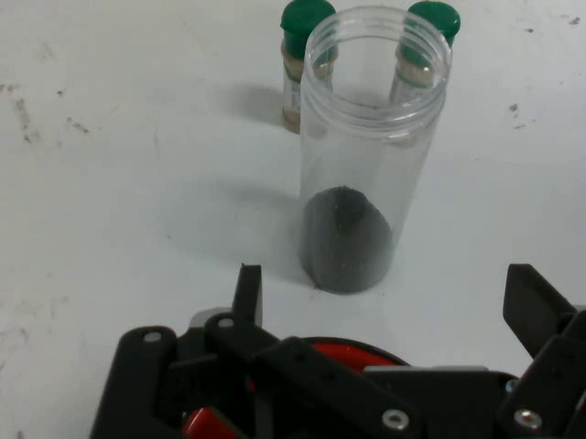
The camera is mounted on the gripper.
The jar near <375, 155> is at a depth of 0.25 m.
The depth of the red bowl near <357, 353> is 0.29 m.
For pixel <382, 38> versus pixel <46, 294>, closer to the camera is pixel <382, 38>.
